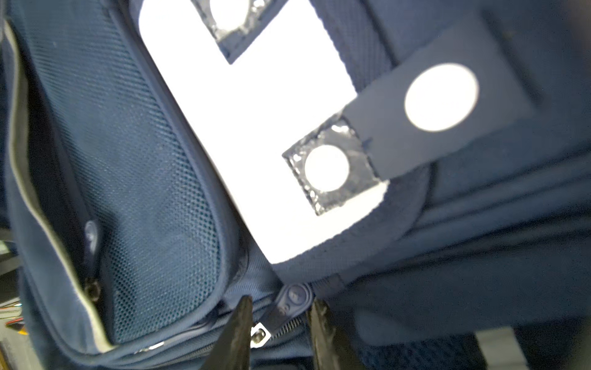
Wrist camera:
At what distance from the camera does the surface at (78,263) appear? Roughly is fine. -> 0.13 m
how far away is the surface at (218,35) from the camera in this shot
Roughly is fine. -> 0.08 m
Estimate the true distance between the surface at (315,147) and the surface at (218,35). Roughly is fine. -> 0.05 m
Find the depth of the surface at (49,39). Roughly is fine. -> 0.12 m
